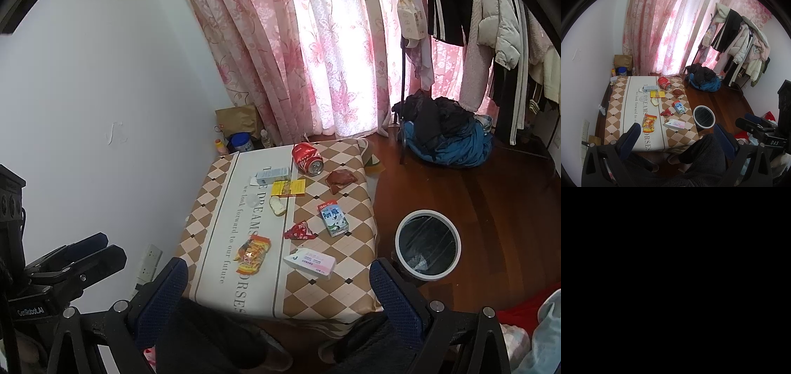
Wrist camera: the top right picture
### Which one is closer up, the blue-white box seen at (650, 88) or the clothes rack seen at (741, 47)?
The blue-white box is nearer the lens.

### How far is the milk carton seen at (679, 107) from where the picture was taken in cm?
55.8 centimeters, roughly.

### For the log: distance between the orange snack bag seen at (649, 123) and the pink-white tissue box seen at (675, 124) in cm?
Just about 14.6 centimeters.

